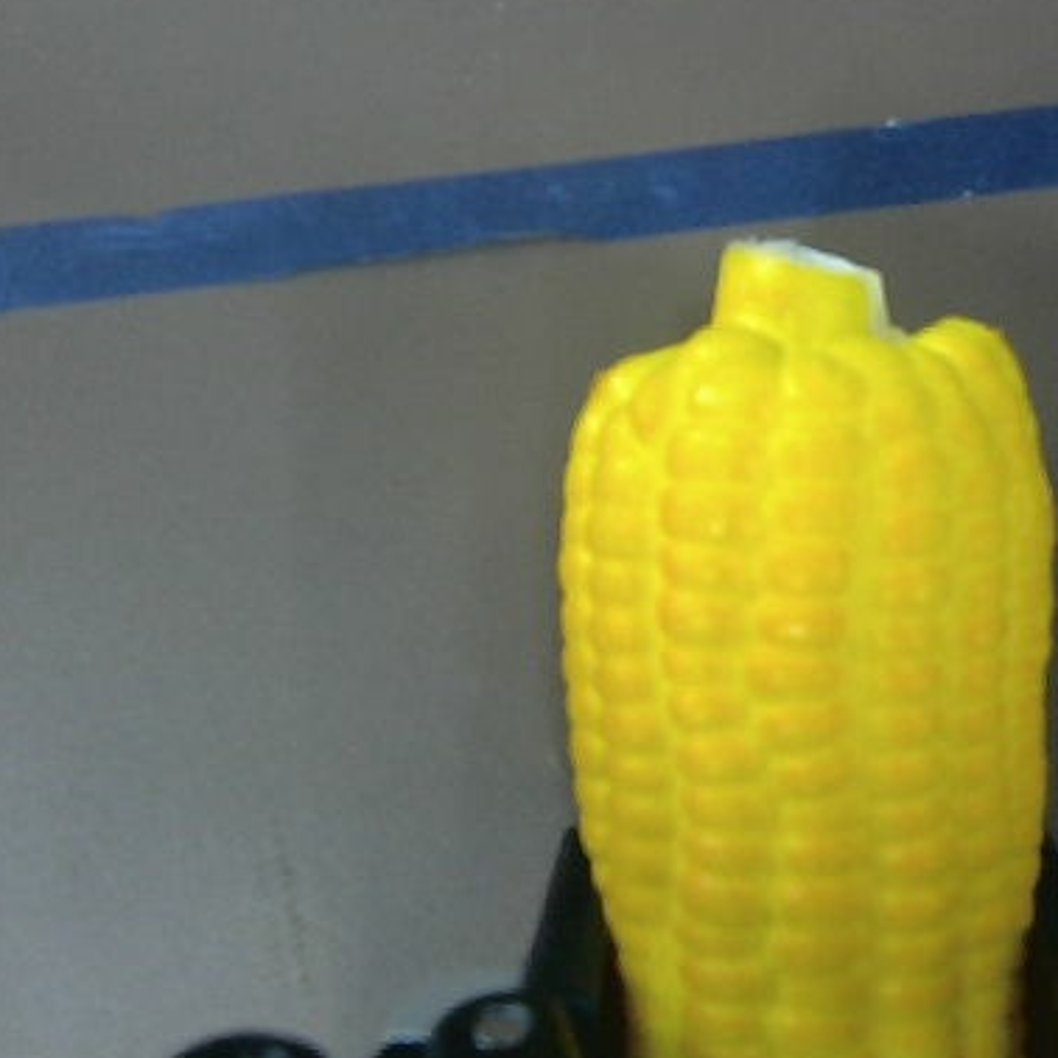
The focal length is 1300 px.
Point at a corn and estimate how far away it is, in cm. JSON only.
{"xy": [807, 510], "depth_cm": 11.7}
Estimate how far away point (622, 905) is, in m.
0.127
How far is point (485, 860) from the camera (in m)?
0.158
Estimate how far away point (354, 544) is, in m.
0.156
